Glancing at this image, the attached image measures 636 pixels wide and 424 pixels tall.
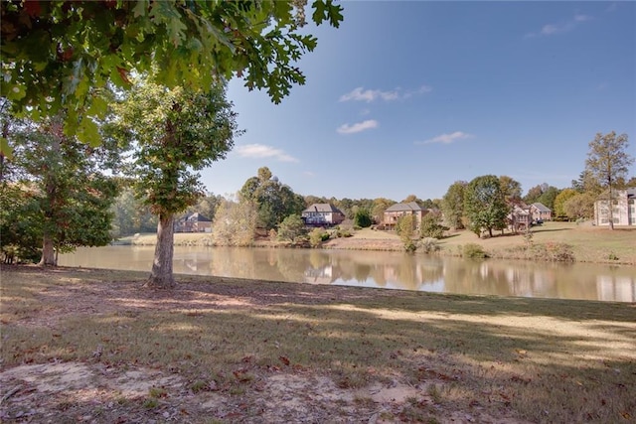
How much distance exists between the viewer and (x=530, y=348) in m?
4.58

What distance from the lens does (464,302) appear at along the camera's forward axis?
8695mm

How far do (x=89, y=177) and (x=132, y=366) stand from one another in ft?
34.6

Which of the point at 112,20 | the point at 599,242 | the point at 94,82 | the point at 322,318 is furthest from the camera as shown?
the point at 599,242

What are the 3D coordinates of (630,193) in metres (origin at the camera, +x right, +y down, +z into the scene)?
(34.23, -2.07, 35.88)

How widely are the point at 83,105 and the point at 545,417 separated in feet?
13.1

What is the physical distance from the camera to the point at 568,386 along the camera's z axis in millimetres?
3285

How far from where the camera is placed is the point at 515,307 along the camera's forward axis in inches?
320

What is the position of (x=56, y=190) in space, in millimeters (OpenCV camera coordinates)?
(-8768, -732, 10969)

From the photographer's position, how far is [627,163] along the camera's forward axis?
27.8 meters

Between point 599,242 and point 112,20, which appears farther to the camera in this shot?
point 599,242

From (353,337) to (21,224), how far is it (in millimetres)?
10377

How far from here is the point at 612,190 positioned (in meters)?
29.5

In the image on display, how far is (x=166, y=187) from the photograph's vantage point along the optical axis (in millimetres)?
7715

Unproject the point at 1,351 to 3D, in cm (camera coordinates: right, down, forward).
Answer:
(-352, 155, 364)

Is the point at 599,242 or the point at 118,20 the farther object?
the point at 599,242

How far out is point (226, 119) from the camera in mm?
8445

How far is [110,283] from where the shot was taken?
28.2ft

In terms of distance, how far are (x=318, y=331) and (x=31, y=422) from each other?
11.1ft

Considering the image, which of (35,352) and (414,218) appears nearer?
(35,352)

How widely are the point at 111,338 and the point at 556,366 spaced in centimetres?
546

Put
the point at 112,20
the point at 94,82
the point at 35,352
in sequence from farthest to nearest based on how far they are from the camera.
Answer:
the point at 35,352 > the point at 94,82 > the point at 112,20

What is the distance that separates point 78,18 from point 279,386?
3094mm
